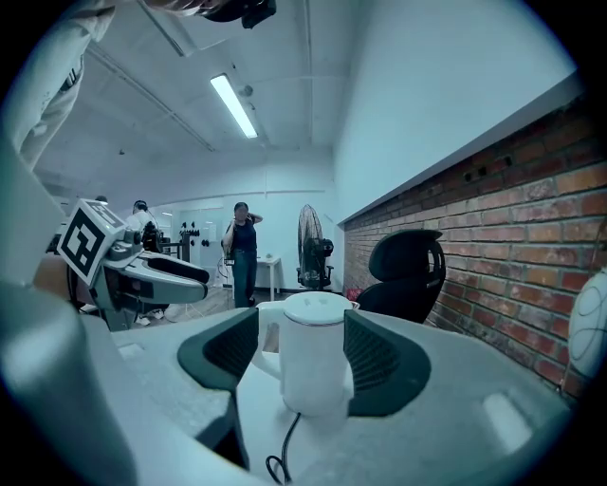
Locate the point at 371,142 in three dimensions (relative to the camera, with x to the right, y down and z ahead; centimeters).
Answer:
(58.7, -81.4, 99.4)

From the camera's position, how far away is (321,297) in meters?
0.284

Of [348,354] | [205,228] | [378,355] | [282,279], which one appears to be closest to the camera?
[378,355]

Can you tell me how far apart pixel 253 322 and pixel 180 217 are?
703.9 centimetres

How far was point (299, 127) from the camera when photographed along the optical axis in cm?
237.4

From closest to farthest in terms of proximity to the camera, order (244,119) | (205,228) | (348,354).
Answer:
(348,354) < (244,119) < (205,228)

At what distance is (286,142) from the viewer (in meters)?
2.838

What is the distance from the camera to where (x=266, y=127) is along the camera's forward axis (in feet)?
7.660

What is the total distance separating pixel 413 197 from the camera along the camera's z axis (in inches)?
29.35

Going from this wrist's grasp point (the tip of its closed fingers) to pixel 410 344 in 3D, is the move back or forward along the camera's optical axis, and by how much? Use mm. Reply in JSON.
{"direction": "back", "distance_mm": 60}

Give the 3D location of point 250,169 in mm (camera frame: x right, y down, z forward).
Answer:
(-1136, -1619, 2985)

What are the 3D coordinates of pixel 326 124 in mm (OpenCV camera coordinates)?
(462, -2067, 2143)

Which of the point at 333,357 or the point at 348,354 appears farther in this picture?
the point at 333,357

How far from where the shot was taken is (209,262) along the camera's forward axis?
4.876 metres

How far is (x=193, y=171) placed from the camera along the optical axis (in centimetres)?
309.2

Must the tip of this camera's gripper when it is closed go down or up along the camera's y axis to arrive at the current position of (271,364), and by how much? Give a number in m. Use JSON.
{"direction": "down", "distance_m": 0.218}

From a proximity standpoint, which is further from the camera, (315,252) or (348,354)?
(315,252)

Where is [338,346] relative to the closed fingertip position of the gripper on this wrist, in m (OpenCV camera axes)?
(0.068, 0.121, 0.094)

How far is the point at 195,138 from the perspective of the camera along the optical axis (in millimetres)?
2331

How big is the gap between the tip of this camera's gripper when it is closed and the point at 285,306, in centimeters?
15.6

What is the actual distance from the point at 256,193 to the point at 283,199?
2.046ft

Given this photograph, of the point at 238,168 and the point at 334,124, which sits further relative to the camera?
the point at 238,168

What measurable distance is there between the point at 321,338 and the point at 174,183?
16.464ft

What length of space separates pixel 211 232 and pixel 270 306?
5.613 meters

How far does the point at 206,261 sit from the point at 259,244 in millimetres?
3390

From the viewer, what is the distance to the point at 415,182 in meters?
0.628

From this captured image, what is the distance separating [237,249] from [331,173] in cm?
237.5
